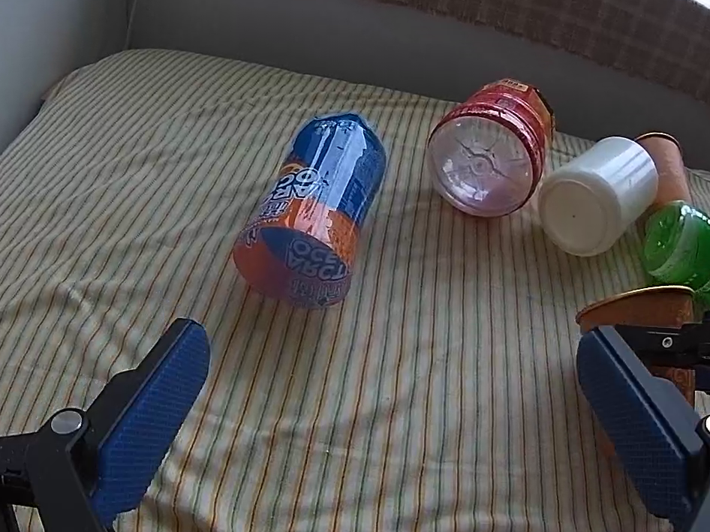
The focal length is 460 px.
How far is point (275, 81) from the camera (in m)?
0.434
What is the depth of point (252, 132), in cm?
36.4
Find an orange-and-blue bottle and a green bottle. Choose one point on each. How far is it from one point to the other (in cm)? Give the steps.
Orange-and-blue bottle: pixel (296, 249), depth: about 22.4 cm
Green bottle: pixel (688, 249), depth: about 29.0 cm
Gap across the image: about 26.8 cm
Depth gap = 29.0 - 22.4 = 6.6 cm
Straight-line distance = sqrt(gap across the image^2 + depth gap^2) = sqrt(26.8^2 + 6.6^2) = 27.6 cm
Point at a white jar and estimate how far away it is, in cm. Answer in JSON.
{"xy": [588, 202], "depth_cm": 29.9}
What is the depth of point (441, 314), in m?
0.268
